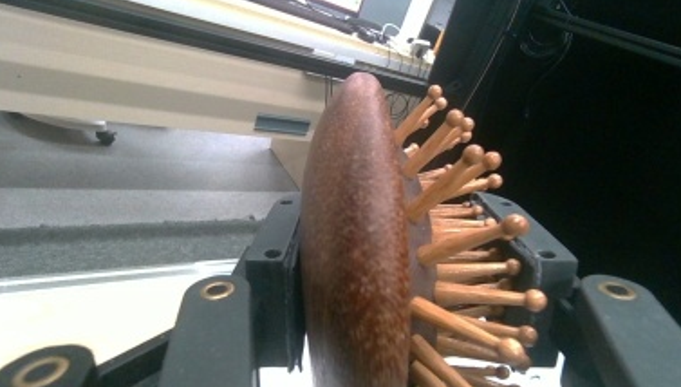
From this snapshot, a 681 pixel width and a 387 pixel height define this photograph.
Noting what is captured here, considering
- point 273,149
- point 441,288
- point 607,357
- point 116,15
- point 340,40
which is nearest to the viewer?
point 607,357

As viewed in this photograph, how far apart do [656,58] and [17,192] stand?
6.143 ft

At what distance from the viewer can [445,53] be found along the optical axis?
1.25 meters

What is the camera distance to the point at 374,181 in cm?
7.4

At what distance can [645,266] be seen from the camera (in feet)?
3.34

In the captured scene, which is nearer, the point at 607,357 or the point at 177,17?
the point at 607,357

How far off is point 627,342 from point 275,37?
127.5 cm

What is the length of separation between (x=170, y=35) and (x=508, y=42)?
38.81 inches

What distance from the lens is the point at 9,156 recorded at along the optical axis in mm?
1394

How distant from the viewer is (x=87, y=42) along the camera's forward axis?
3.431 ft

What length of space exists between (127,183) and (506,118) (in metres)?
1.41

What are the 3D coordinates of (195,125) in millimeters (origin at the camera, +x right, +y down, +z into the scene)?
(-480, -225, 1316)

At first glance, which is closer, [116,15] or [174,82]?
[116,15]

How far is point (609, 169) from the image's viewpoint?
3.602 ft

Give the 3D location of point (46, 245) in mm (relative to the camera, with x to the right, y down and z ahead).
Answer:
(-844, 148, 1135)

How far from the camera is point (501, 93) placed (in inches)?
51.69

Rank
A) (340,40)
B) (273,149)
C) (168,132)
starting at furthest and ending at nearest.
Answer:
(273,149) > (168,132) > (340,40)

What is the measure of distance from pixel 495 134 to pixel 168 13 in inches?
43.62

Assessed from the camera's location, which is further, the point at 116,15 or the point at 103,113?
the point at 103,113

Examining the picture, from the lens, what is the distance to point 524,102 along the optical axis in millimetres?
1310

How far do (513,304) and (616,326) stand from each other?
2.0 centimetres

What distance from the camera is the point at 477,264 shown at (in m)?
0.09

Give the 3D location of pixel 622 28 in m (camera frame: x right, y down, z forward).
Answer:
(0.772, -0.453, 1.047)
